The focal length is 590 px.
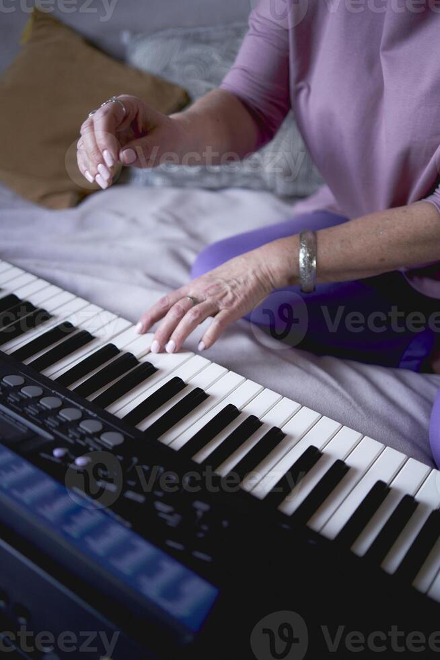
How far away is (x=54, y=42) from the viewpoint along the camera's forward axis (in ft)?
5.67

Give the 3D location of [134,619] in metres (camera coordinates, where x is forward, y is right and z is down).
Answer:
(0.55, -0.08, 0.27)

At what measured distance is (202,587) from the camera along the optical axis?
566 millimetres

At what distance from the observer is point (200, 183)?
1705mm

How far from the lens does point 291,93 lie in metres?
1.25

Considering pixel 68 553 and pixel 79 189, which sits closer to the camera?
pixel 68 553

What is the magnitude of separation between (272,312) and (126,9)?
48.0 inches

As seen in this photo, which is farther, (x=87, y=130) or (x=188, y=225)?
(x=188, y=225)

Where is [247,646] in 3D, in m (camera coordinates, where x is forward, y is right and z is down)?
(0.57, 0.03, 0.30)

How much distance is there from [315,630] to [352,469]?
22 centimetres

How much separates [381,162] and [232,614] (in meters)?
0.87

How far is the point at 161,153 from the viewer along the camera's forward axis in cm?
112

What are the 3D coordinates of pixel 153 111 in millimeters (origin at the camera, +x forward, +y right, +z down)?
(1097, -123, -406)

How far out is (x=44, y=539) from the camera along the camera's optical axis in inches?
23.5

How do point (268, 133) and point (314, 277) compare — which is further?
point (268, 133)

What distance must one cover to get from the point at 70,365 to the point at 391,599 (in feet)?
1.75

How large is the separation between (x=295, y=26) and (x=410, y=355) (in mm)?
671

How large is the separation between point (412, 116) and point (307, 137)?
286mm

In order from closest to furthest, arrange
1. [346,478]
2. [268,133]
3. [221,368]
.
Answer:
1. [346,478]
2. [221,368]
3. [268,133]

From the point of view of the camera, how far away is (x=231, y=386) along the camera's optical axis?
86 centimetres

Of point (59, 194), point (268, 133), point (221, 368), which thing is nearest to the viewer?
point (221, 368)

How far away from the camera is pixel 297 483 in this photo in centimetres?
71

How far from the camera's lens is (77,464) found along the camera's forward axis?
0.67 metres
